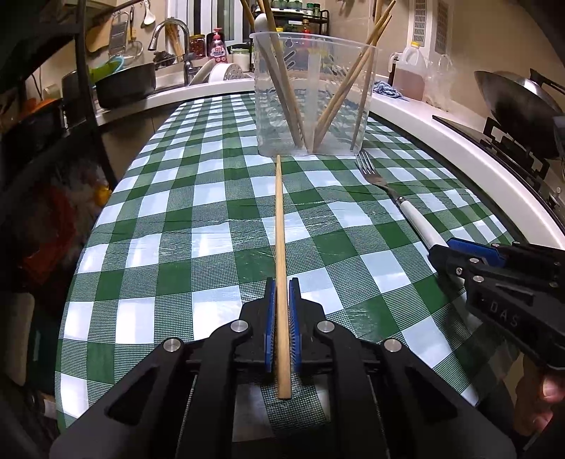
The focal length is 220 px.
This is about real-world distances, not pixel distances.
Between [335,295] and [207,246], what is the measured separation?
96mm

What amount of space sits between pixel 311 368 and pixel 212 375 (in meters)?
0.03

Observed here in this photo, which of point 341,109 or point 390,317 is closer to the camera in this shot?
point 390,317

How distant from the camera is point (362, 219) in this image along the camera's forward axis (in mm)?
178

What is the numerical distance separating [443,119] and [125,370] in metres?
0.62

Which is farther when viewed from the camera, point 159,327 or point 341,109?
point 341,109

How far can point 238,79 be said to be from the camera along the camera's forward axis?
0.60 m

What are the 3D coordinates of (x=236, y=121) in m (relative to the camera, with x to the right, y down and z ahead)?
(-0.088, -0.202, 0.366)

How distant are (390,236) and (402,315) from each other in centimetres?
7.2

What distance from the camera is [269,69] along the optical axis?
0.18 m

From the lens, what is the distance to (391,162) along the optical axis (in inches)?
10.56

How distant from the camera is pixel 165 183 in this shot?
0.21 metres

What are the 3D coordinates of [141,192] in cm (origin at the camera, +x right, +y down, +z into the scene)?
(-15.7, -4.2, 20.2)

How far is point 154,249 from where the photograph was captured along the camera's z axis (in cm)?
14.8

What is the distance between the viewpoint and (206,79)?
0.68 m

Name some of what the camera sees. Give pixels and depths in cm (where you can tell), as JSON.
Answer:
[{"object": "clear plastic cup", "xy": [311, 92]}, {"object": "wooden chopstick", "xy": [280, 226], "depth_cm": 16.0}]

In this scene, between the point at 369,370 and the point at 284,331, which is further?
the point at 284,331

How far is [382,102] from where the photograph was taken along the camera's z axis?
0.38 meters
